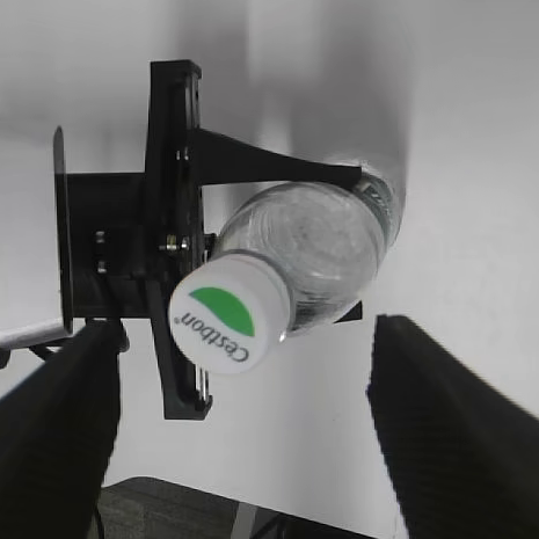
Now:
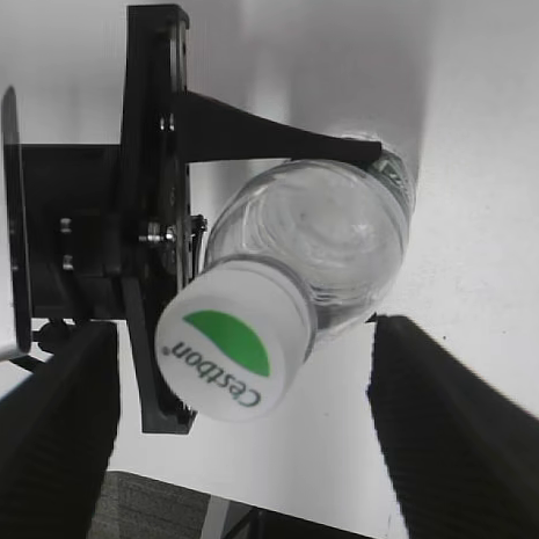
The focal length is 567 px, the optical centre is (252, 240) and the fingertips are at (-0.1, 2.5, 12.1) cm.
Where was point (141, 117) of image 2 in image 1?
[162, 150]
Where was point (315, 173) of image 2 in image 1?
[305, 192]
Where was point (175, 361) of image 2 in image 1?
[184, 328]
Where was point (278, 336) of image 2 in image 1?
[261, 306]
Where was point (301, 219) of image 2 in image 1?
[293, 229]
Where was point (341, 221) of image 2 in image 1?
[326, 231]
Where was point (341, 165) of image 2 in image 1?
[327, 185]
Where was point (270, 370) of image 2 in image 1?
[255, 331]
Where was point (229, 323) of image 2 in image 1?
[224, 297]
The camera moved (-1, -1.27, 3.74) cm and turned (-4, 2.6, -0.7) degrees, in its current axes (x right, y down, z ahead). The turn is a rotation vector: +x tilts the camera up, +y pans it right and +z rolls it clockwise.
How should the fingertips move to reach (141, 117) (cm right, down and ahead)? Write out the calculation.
Same point in image 1: (162, 150)
Lens distortion: small, but there's too little parallax to triangulate reliably
Estimated depth ≈ 19.8 cm
Right of the camera = (x − centre x) × depth / focal length = (141 − 252) × 19.8 / 567 = -3.9 cm
Down from the camera = (y − centre y) × depth / focal length = (117 − 240) × 19.8 / 567 = -4.3 cm
Offset = (right, down, depth) − fingertips = (-3.9, -4.3, 19.8) − (-0.1, 2.5, 12.1) = (-3.8, -6.8, 7.7) cm
Between the fingers? no
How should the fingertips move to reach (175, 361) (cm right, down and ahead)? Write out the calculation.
Same point in image 1: (184, 328)
Lens distortion: small
Without the rotation = (184, 328) rotated by (4, -2.6, 0.7) degrees = (158, 287)
Parallax in y = 287 − 361 = -74 px
Pixels from centre = 287 − 240 = 47 px
Depth = (focal length × move down − pixels from centre × move ahead) / parallax = (567 × (-1.27) − 47 × 3.74) / (-74) = (-720.09 − 175.78) / (-74) = -895.87 / (-74) = 12.1 cm
Right of the camera = (x − centre x) × depth / focal length = (175 − 252) × 12.1 / 567 = -1.6 cm
Down from the camera = (y − centre y) × depth / focal length = (361 − 240) × 12.1 / 567 = 2.6 cm
Offset = (right, down, depth) − fingertips = (-1.6, 2.6, 12.1) − (-0.1, 2.5, 12.1) = (-1.5, 0.1, 0.0) cm
Between the fingers? yes
